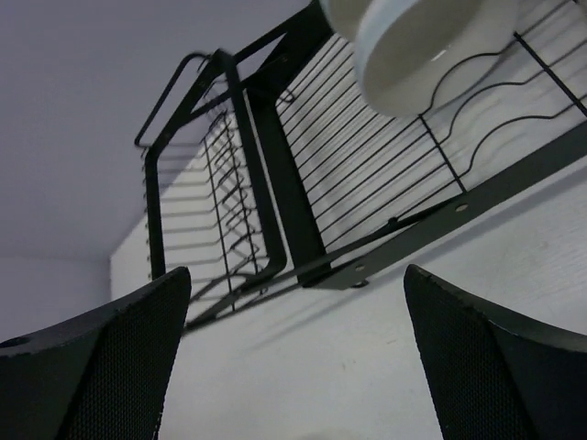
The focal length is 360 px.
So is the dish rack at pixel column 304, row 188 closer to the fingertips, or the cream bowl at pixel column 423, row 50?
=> cream bowl
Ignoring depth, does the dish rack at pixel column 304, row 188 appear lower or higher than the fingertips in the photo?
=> higher
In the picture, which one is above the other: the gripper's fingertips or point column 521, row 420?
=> the gripper's fingertips
